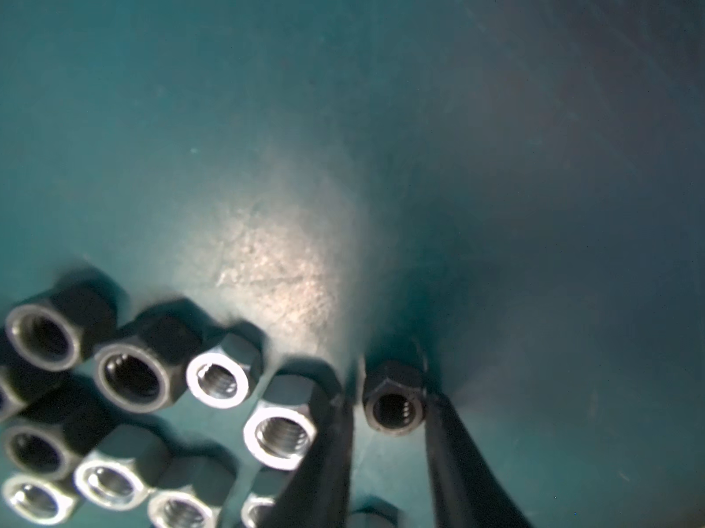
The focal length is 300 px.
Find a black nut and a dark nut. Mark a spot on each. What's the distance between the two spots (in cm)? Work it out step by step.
Black nut: pixel (394, 387), depth ≈ 8.7 cm
Dark nut: pixel (135, 382), depth ≈ 9.0 cm
Difference across the image ≈ 7.9 cm
Depth difference = 9.0 − 8.7 = 0.3 cm
Distance = √(difference across the image² + depth difference²) = √(7.9² + 0.3²) = 7.9 cm
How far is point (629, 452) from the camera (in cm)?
9.9
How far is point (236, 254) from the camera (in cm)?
8.6
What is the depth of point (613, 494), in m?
0.105
